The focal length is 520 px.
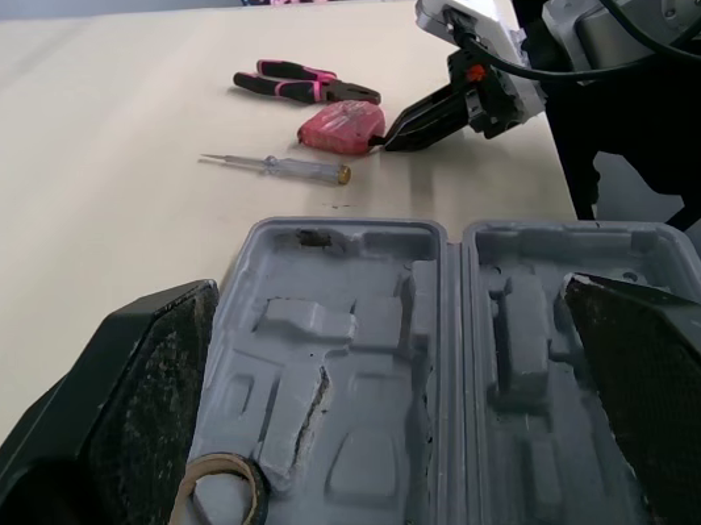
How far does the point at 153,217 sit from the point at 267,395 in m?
0.187

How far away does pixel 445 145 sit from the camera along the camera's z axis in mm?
397

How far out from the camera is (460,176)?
36.5 centimetres

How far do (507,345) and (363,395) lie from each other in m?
0.071

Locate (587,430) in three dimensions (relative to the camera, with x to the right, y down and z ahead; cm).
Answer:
(9.8, 7.0, 21.5)

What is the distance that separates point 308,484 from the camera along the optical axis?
20.8cm

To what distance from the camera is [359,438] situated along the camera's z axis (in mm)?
219

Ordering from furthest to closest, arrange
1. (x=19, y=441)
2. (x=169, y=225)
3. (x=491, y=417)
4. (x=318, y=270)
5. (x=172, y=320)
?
(x=169, y=225) > (x=318, y=270) > (x=491, y=417) > (x=172, y=320) > (x=19, y=441)

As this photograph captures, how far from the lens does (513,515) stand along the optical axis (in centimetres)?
19.2

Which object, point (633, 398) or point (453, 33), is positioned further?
point (453, 33)

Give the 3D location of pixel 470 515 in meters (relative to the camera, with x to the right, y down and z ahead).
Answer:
(0.042, 0.089, 0.185)

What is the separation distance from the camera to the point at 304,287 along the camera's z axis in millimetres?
289

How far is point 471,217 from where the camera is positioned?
13.02 inches

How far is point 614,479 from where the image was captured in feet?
0.656

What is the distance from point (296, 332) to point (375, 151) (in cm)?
19.0

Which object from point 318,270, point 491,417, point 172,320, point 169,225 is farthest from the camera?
point 169,225

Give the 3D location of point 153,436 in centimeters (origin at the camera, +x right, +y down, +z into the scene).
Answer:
(-2.7, 2.4, 7.0)

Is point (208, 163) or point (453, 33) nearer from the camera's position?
point (453, 33)

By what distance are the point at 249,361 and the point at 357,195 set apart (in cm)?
15.4

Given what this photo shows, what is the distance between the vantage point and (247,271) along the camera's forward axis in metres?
0.291

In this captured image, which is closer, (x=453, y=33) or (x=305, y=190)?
(x=453, y=33)

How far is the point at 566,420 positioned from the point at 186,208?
0.279m

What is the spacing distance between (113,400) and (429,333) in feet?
0.650
